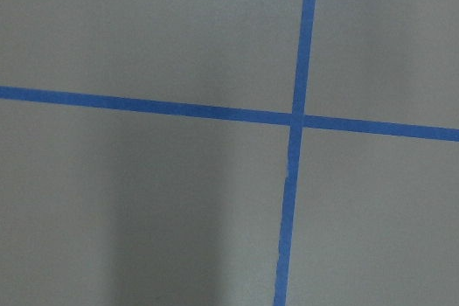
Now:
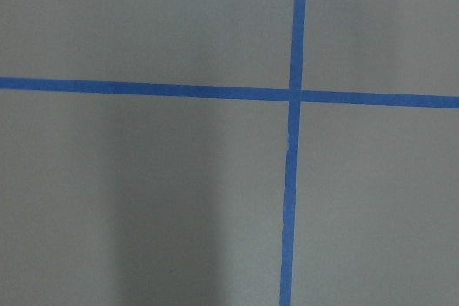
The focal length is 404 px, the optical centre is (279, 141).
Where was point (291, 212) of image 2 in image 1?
[287, 241]
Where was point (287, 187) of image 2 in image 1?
[284, 215]
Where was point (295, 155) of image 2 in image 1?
[294, 181]
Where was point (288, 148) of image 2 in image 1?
[288, 174]
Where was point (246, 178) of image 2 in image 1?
[242, 203]
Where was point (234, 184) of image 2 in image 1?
[230, 209]
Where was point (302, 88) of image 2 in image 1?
[305, 113]
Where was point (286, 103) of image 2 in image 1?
[287, 127]
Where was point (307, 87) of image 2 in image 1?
[310, 112]
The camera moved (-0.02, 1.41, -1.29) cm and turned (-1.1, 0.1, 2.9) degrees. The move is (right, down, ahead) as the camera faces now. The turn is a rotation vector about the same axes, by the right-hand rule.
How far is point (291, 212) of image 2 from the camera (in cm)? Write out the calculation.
Match in image 1: (287, 241)
Lens distortion: small
Corrected for the turn = (287, 241) rotated by (1.1, -0.1, -2.9) degrees = (291, 232)
Parallax in y = 232 − 212 = 20 px
Pixels from centre = 232 − 141 = 91 px
Depth = (focal length × move down − pixels from centre × move ahead) ÷ parallax = (404 × 1.41 − 91 × (-1.29)) ÷ 20 = (569.64 − (-117.39)) ÷ 20 = 687.03 ÷ 20 = 34.4 cm
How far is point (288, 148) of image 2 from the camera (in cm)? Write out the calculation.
Match in image 1: (288, 174)
Lens distortion: small
Corrected for the turn = (288, 174) rotated by (1.1, -0.1, -2.9) degrees = (289, 166)
Parallax in y = 166 − 148 = 18 px
Pixels from centre = 166 − 141 = 25 px
Depth = (focal length × move down − pixels from centre × move ahead) ÷ parallax = (404 × 1.41 − 25 × (-1.29)) ÷ 18 = (569.64 − (-32.25)) ÷ 18 = 601.89 ÷ 18 = 33.4 cm
